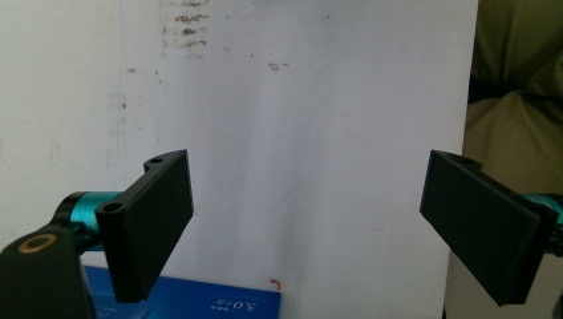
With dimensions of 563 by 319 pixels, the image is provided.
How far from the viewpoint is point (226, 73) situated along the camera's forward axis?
0.250 meters

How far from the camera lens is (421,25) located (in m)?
0.238

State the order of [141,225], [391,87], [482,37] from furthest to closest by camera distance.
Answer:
[482,37] → [391,87] → [141,225]

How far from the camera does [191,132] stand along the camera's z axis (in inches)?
10.02

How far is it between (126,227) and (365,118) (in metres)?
0.215

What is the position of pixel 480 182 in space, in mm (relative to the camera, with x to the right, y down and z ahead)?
(55, 6, 79)

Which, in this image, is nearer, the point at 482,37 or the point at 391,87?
the point at 391,87

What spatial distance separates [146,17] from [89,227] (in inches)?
9.39

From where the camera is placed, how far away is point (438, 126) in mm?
243

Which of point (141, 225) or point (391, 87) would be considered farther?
point (391, 87)

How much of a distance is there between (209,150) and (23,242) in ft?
0.639

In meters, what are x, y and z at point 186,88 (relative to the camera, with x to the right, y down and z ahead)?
(-0.083, -0.062, 0.252)

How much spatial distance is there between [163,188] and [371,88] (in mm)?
206

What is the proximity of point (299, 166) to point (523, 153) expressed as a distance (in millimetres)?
298

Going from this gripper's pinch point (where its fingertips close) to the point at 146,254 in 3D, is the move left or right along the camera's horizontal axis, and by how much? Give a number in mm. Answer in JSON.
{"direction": "left", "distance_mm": 44}

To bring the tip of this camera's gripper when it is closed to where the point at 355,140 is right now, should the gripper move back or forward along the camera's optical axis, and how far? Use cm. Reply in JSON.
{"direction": "forward", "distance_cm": 13.4}

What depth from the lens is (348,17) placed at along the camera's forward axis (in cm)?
24.1

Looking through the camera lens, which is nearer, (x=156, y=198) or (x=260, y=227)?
(x=156, y=198)

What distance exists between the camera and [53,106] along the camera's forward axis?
0.853 ft

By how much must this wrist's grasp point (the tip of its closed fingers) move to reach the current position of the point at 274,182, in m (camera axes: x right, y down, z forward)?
(-0.016, 0.013, 0.140)

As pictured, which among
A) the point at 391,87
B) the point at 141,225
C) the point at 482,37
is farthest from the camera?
the point at 482,37

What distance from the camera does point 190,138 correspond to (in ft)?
0.837

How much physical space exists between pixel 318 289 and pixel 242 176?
0.401ft

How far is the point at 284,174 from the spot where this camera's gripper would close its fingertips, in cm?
14.0

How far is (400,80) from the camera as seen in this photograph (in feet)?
0.795

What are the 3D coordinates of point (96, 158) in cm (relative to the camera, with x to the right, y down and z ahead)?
(-16.9, -0.1, 26.1)

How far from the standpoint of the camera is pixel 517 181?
348mm
